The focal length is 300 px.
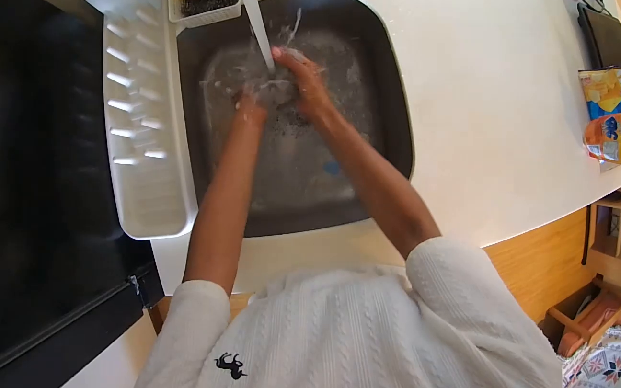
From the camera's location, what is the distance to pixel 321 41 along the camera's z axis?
591 mm

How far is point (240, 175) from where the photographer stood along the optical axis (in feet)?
1.297

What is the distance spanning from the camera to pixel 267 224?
26.75 inches

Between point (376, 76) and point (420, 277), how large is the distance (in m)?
0.421

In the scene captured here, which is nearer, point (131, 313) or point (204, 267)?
point (204, 267)

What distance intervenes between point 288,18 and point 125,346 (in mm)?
599

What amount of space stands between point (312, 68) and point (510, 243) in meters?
1.246

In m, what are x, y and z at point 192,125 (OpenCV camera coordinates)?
(-0.252, -0.147, 0.585)

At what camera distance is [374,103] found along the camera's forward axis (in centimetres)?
58.2

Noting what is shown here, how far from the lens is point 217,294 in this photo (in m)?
0.289

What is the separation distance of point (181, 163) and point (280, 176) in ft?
0.882

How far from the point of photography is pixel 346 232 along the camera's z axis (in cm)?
44.3

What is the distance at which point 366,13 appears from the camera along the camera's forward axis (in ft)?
1.607

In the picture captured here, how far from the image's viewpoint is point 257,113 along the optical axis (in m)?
0.442

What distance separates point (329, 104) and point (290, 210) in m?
0.311

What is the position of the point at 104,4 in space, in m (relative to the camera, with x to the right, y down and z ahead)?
(-0.343, -0.318, 0.328)

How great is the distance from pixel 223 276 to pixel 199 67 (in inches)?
17.71

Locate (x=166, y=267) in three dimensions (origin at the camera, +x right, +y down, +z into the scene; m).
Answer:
(-0.243, 0.131, 0.453)

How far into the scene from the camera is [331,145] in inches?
16.55
